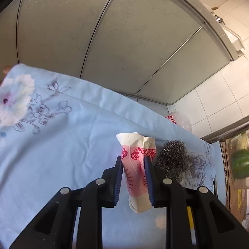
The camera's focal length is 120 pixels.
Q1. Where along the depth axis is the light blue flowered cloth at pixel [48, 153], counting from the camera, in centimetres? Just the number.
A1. 11.5

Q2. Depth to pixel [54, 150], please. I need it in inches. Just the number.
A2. 4.7

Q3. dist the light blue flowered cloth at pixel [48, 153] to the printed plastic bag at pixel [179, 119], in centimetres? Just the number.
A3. 78.2

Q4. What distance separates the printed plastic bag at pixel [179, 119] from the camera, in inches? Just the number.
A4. 29.2

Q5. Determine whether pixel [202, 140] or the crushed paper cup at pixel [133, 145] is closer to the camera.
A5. crushed paper cup at pixel [133, 145]

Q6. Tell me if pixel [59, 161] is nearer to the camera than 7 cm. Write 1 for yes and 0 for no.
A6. 0

